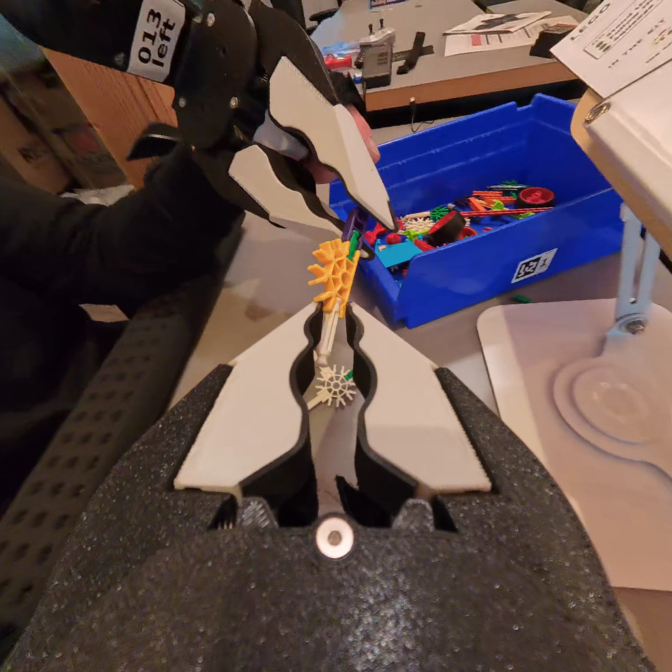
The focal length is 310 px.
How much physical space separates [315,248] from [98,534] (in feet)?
1.39

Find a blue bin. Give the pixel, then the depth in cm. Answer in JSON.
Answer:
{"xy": [488, 287], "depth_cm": 31.3}

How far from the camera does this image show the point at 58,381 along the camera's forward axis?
0.38 m

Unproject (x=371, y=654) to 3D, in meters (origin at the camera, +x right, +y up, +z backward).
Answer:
(0.005, -0.041, -0.040)

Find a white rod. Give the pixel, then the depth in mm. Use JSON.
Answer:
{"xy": [327, 336], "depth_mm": 134}

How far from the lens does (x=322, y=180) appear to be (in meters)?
0.23

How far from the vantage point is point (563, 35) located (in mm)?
551

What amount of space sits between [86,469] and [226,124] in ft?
0.95

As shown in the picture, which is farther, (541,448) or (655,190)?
(541,448)

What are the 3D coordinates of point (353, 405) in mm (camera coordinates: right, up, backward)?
(16, -63, -285)

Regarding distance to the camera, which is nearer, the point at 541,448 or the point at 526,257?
the point at 541,448

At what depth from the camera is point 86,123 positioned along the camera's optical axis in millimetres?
2300

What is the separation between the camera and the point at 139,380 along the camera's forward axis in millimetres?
314

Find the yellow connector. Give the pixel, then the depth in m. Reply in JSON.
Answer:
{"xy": [333, 271], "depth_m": 0.143}

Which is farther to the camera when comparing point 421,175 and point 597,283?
point 421,175

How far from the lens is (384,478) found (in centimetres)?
7.1

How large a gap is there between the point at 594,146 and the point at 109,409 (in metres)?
0.43

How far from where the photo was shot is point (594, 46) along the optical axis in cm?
22.9

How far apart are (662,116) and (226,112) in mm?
232

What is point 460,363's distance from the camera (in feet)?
0.96
